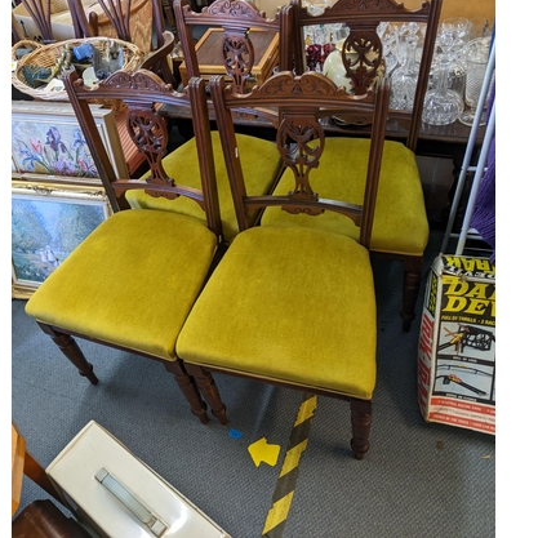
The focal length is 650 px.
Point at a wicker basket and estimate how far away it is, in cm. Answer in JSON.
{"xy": [54, 53], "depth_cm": 226.1}
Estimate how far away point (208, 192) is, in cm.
167.4
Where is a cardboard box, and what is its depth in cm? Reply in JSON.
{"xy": [458, 345], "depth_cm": 158.3}
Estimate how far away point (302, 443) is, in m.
1.75
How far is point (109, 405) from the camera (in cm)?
188.8
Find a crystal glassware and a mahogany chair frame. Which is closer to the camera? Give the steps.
Crystal glassware: pixel (441, 92), depth ≈ 195.9 cm
Mahogany chair frame: pixel (299, 156), depth ≈ 154.5 cm
Compare the depths: 154.5 < 195.9
Answer: mahogany chair frame
